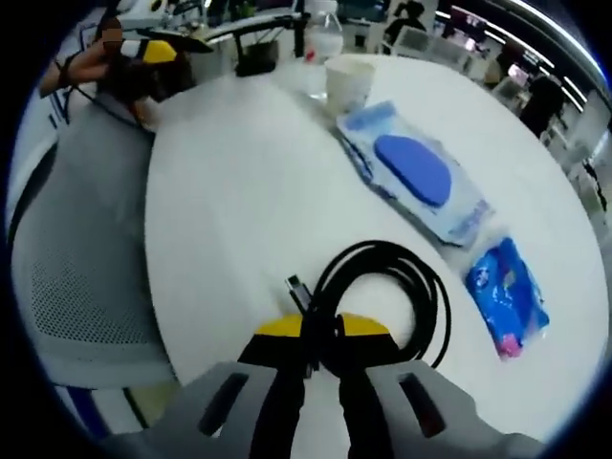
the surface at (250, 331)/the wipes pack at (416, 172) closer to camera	surface at (250, 331)
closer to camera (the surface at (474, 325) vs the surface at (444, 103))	surface at (474, 325)
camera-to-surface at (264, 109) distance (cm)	27.1
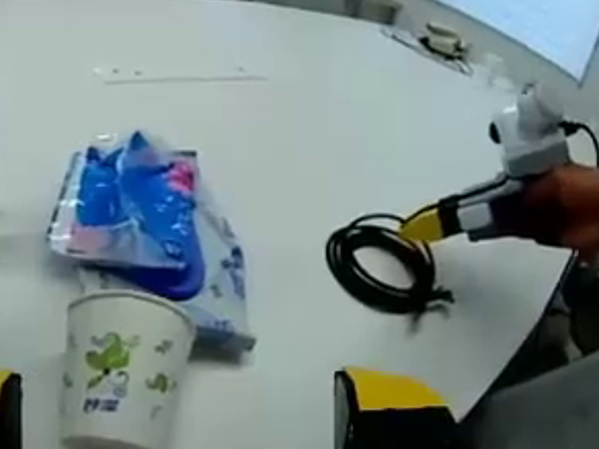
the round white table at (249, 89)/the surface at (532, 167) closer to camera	surface at (532, 167)
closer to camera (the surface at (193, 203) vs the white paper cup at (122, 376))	white paper cup at (122, 376)
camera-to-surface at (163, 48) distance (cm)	69.1
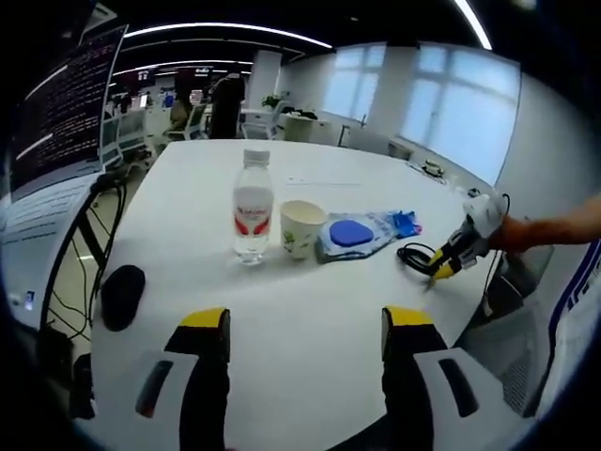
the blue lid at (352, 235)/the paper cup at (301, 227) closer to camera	paper cup
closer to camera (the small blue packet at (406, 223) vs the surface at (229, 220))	surface at (229, 220)
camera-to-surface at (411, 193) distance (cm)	80.4
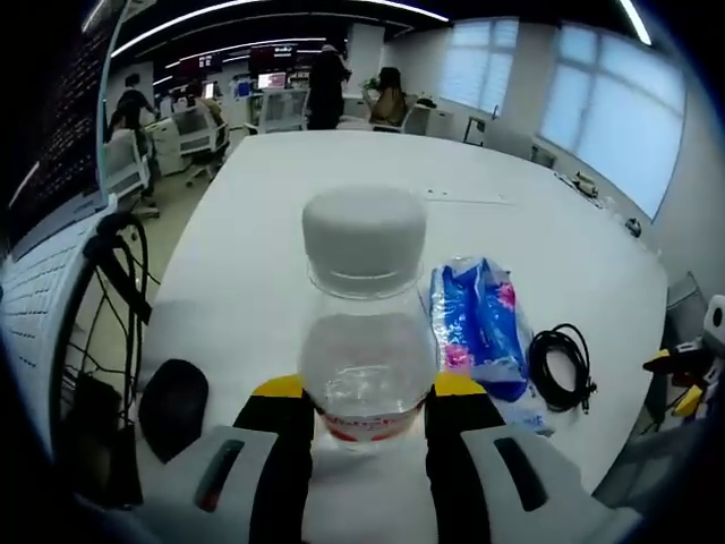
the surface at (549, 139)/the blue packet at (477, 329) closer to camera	blue packet at (477, 329)
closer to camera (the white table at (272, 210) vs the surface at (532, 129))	white table at (272, 210)
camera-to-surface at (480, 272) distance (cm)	23.8
